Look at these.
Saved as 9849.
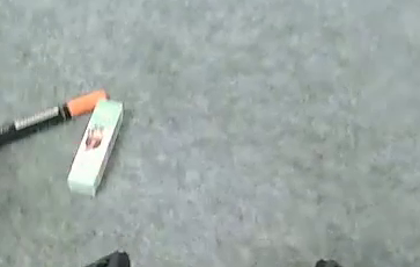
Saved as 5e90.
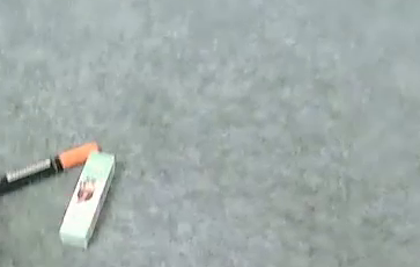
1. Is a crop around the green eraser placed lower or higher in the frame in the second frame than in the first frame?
Lower
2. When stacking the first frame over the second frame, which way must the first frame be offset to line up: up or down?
Down
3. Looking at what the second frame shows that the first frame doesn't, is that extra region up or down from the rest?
Up
